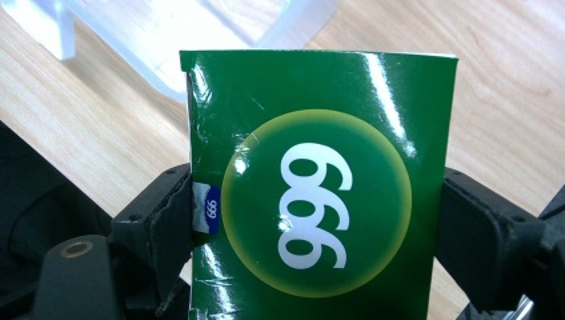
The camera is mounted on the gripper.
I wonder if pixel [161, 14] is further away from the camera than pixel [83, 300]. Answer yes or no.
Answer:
Yes.
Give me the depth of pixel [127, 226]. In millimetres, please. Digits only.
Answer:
63
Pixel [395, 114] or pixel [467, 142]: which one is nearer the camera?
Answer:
pixel [395, 114]
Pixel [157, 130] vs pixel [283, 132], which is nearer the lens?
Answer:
pixel [283, 132]
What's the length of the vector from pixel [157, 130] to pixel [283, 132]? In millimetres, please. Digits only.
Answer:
229
